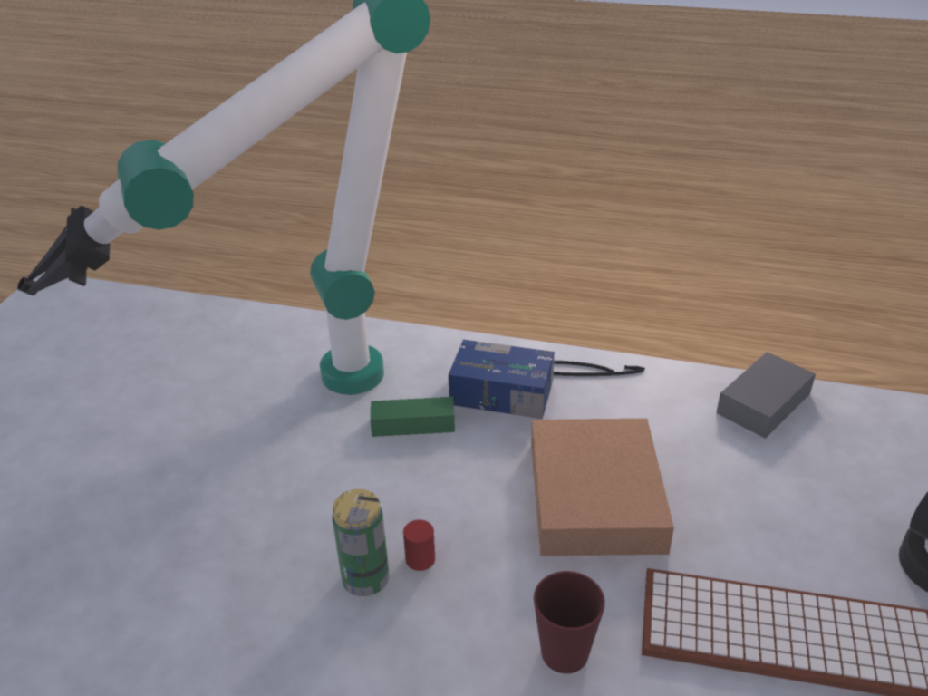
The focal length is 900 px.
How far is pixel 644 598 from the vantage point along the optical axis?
118.3 cm

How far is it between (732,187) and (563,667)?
2704 millimetres

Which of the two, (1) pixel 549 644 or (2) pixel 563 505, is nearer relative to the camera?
(1) pixel 549 644

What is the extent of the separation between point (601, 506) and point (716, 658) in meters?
0.25

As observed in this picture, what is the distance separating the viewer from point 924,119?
12.803 feet

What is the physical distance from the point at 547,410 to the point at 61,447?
2.583 ft

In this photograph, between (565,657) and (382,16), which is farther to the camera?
(382,16)

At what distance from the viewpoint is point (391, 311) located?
9.247 ft

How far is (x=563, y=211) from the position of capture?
3.31 metres

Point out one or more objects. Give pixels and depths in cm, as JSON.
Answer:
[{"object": "box", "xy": [501, 378], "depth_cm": 145.7}]

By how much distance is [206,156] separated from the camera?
113.8 centimetres

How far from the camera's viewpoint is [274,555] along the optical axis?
4.131 feet

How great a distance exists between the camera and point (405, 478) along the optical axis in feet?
4.50

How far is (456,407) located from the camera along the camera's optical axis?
150.2 cm

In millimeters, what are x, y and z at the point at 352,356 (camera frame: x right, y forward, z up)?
(-187, 1508, -14)

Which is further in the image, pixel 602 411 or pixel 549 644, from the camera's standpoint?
pixel 602 411

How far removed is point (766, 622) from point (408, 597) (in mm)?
459

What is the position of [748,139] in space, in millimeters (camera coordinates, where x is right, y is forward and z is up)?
(1190, 3776, 875)
